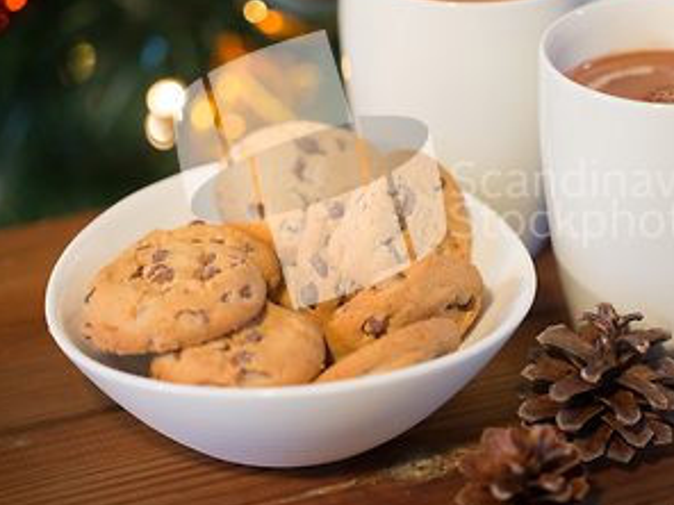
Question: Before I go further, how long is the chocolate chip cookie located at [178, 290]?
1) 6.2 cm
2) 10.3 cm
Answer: 1)

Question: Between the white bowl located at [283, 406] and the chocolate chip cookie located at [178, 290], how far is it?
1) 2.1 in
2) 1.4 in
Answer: 1)

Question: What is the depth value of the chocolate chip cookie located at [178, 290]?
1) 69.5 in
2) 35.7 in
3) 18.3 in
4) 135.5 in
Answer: 3)

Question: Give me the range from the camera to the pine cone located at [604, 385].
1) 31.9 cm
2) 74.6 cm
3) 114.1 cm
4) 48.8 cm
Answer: 4)

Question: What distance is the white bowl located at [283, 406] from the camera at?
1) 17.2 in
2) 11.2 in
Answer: 1)

